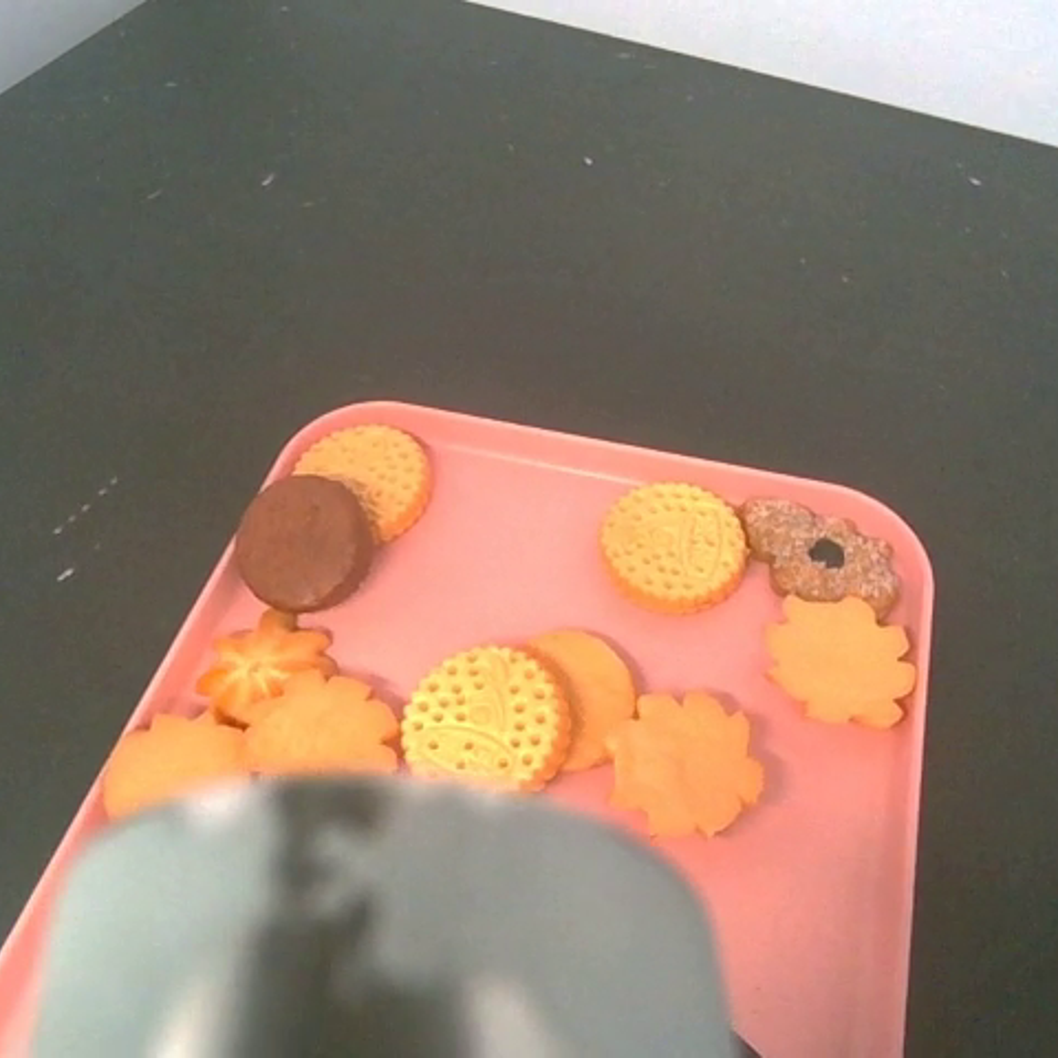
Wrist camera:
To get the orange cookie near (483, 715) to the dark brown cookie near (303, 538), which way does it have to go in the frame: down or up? up
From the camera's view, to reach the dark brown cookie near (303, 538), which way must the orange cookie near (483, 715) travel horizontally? left
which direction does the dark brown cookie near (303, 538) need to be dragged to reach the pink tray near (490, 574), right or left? right
